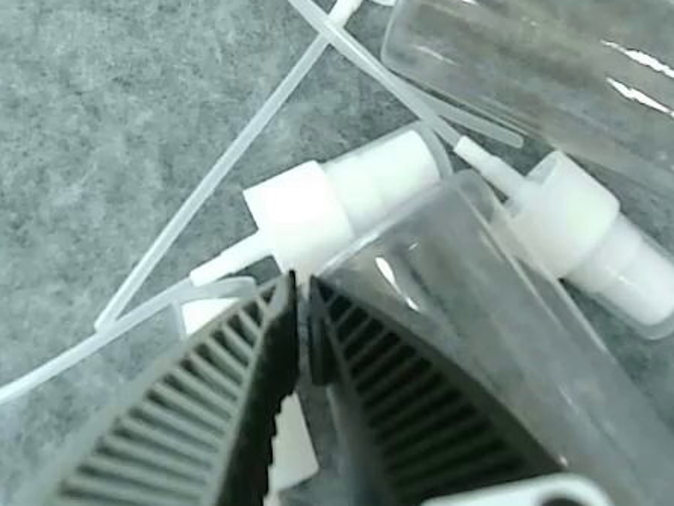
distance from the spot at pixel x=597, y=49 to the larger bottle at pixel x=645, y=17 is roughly 1 cm
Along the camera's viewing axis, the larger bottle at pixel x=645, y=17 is 13 cm out.
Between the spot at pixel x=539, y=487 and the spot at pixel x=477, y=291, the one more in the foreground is the spot at pixel x=539, y=487.
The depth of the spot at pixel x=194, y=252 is 14 cm.
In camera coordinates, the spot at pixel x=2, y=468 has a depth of 14 cm.
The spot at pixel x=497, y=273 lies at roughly 13 cm from the camera.
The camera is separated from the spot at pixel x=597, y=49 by 13 cm.
